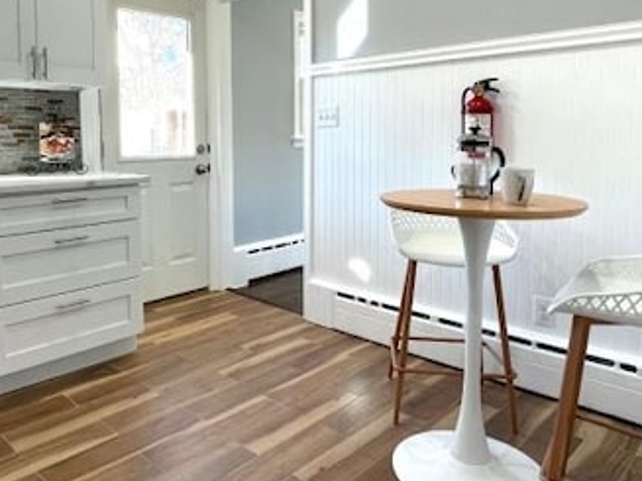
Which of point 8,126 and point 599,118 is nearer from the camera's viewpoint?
point 599,118

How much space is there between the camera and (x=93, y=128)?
115 inches

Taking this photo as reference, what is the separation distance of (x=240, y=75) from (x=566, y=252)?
2.41 m

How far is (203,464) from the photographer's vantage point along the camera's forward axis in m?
1.92

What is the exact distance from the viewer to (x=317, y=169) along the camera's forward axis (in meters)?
3.17

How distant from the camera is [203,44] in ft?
11.6

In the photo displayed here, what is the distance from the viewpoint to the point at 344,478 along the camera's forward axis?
6.24 feet

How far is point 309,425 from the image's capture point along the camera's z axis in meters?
2.20

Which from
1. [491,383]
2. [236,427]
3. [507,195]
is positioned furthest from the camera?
[491,383]

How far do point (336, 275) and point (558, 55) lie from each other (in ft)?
5.23

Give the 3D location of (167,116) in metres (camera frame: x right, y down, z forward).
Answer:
(-1.03, -0.83, 3.46)

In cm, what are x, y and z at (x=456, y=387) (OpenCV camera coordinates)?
(57, 63, 259)

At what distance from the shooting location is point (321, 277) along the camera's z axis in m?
3.26

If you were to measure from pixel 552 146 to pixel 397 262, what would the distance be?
956 mm

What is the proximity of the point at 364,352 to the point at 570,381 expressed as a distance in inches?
57.6

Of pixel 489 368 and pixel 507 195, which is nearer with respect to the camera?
pixel 507 195

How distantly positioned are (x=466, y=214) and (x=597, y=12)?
1211 millimetres

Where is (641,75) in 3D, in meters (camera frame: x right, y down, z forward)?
(1.17, -0.63, 2.10)

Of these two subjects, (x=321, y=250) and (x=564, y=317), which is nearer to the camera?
(x=564, y=317)

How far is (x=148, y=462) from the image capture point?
1.92 metres

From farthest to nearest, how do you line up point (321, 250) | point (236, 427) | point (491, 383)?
point (321, 250) > point (491, 383) > point (236, 427)

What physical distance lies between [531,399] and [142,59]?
2.80 m

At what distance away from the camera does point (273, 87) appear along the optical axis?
13.2 ft
